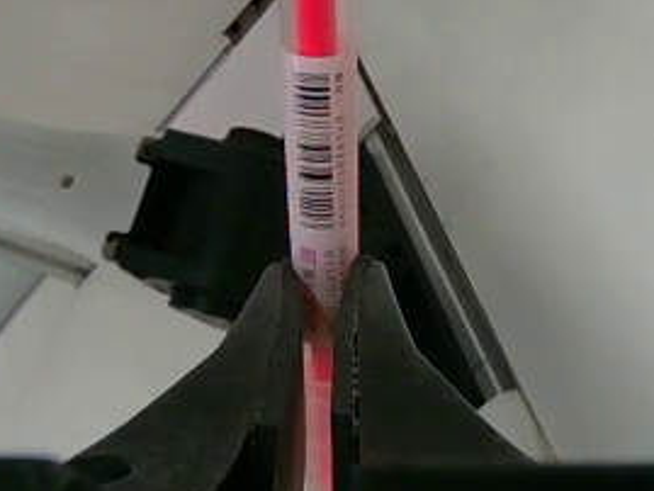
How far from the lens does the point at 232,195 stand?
1.378 ft

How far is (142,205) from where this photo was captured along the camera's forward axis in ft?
1.39

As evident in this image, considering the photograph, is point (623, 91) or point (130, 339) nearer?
point (623, 91)

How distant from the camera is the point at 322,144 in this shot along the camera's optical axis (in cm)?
13.1

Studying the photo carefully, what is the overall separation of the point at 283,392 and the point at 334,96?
0.154ft

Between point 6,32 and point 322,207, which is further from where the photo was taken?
point 6,32

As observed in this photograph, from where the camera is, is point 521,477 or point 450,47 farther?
point 450,47

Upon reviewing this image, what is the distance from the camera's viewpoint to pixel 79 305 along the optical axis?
80.2 centimetres

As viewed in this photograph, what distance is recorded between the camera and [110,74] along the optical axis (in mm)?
762

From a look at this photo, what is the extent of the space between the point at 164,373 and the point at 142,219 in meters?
0.26

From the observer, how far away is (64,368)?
0.78 metres

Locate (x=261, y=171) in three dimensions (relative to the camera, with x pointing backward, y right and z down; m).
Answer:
(-0.425, -0.029, -0.033)

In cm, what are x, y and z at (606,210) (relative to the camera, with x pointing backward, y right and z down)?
(-42.7, 12.5, -1.6)

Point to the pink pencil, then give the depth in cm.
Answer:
(314, 8), 12.1 cm

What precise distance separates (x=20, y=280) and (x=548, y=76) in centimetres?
55.7

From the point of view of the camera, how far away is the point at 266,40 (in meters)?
0.71

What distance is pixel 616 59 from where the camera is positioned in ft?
1.48

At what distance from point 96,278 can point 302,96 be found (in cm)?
69.5
